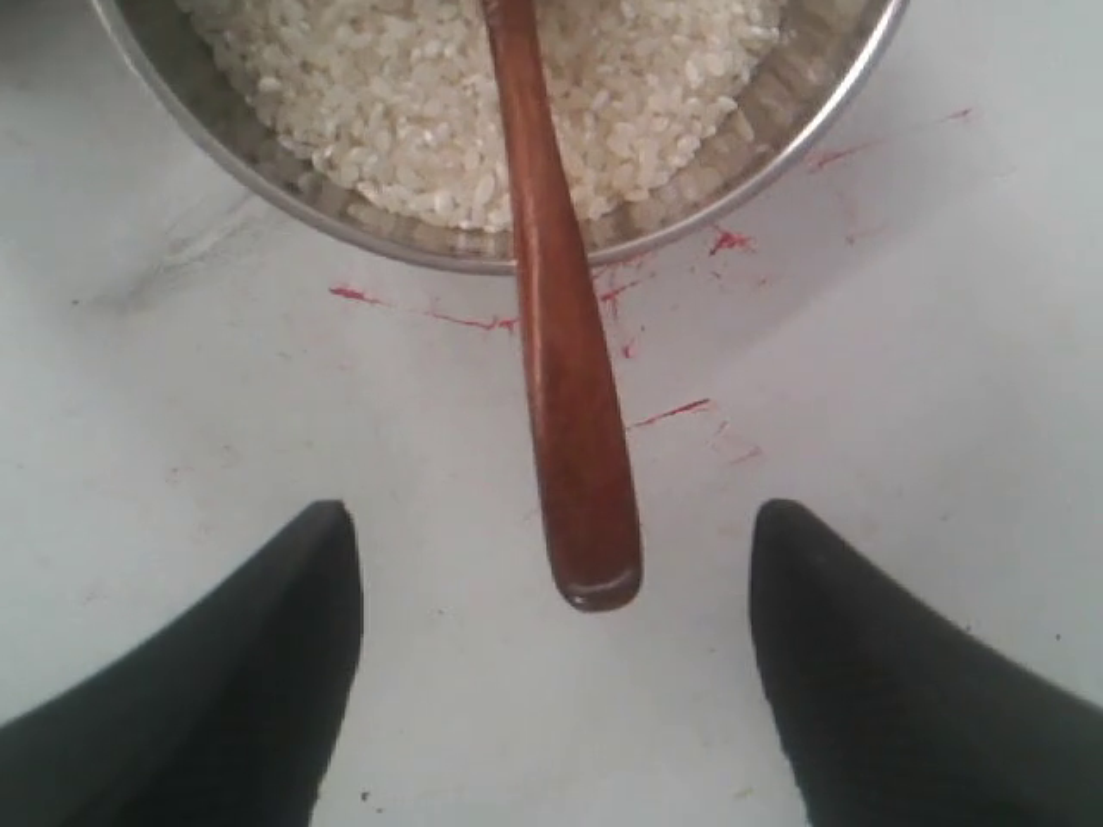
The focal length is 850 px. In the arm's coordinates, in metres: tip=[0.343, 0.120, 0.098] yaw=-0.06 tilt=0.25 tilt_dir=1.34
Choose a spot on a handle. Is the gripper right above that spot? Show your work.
Handle: at (569, 381)
Going straight down, the gripper lands at: (538, 559)
Gap right in the image ≈ 0.004 m
Gap up in the image ≈ 0.028 m
Image right, in the arm's axes = (cos(yaw), sin(yaw)) = (cos(-0.06), sin(-0.06)) = (0.998, -0.060)
Image up, in the arm's axes = (-sin(yaw), cos(yaw)) = (0.060, 0.998)
Move = gap right · image right + gap up · image up = 0.004 · (0.998, -0.060) + 0.028 · (0.060, 0.998) = (0.006, 0.028) m
Goal = tip + move = (0.343, 0.120) + (0.006, 0.028) = (0.349, 0.148) m
Length of the move = √(0.006² + 0.028²) = 0.029 m
Lined up (within 0.02 m)? 0.029 ≥ 0.02, so no
